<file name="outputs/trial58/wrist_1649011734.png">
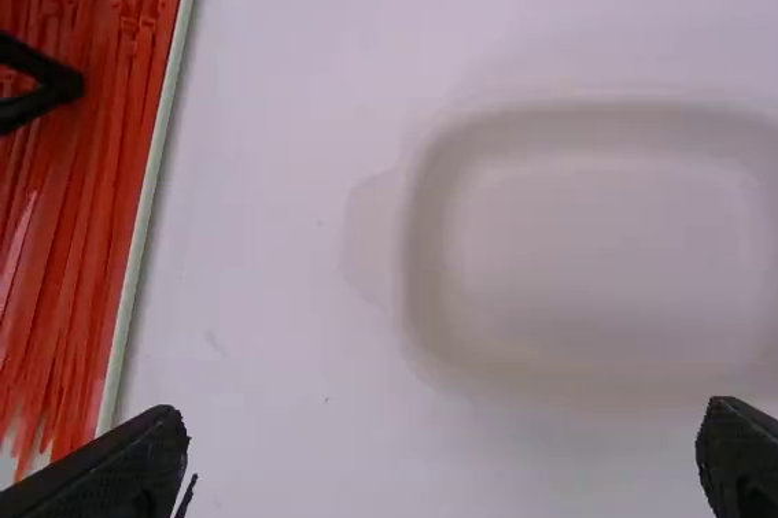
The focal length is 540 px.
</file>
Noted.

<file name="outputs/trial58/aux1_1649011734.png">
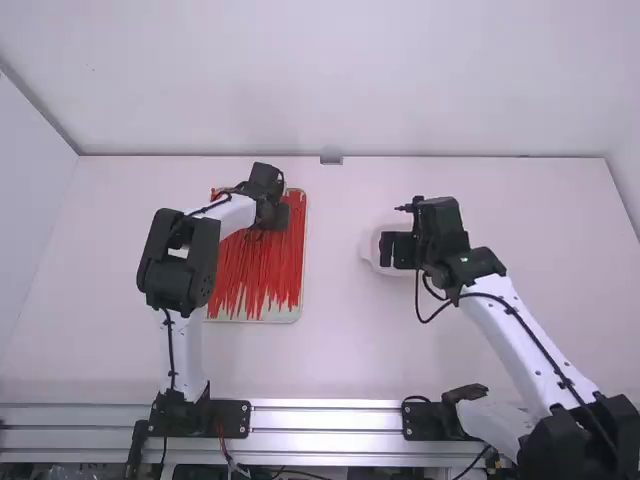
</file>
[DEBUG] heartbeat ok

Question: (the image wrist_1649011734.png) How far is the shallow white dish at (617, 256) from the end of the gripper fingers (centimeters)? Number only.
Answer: 19.6

